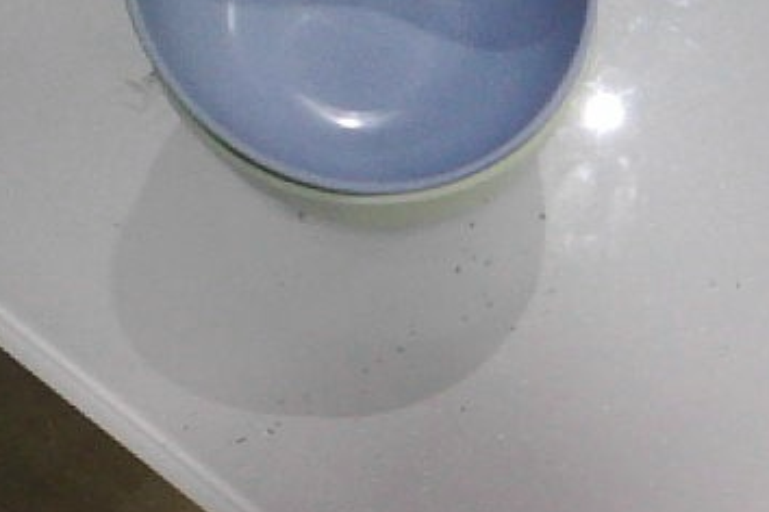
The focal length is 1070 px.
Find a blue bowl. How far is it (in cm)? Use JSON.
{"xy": [368, 22], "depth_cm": 36.7}
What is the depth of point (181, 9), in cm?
32.6
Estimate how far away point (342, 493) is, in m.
0.33
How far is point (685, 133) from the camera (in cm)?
38.3
